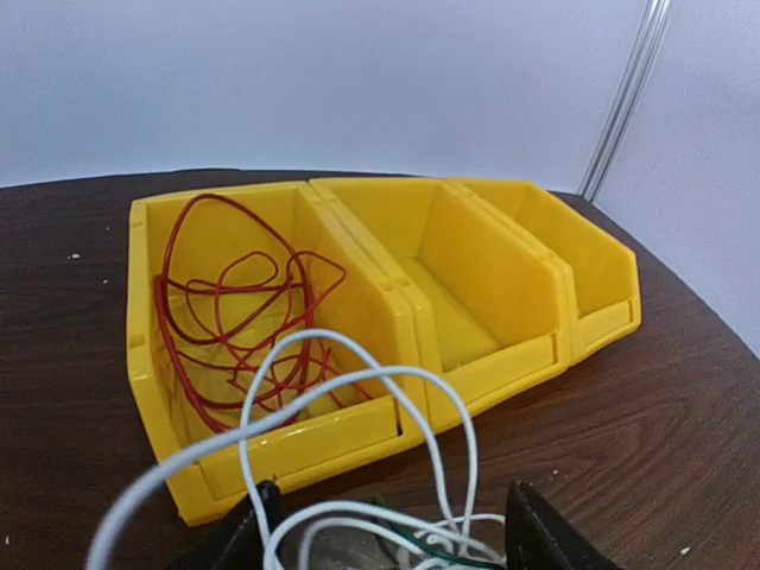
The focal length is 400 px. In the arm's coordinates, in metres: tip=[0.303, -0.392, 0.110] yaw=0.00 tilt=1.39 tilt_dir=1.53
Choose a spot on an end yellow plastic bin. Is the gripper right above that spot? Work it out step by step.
End yellow plastic bin: pixel (597, 266)
Spot straight below the gripper: below the image
Error right in the image ≈ 0.196 m
Error up in the image ≈ 0.242 m
Image right, in the arm's axes = (cos(yaw), sin(yaw)) = (cos(0.00), sin(0.00)) = (1.000, 0.000)
Image up, in the arm's axes = (-sin(yaw), cos(yaw)) = (0.000, 1.000)
Move = error right × image right + error up × image up = 0.196 × (1.000, 0.000) + 0.242 × (0.000, 1.000) = (0.196, 0.242) m
New position = tip + move = (0.303, -0.392) + (0.196, 0.242) = (0.499, -0.150) m
Length of the move = √(0.196² + 0.242²) = 0.311 m
Lined up (within 0.02 m)? 0.311 ≥ 0.02, so no
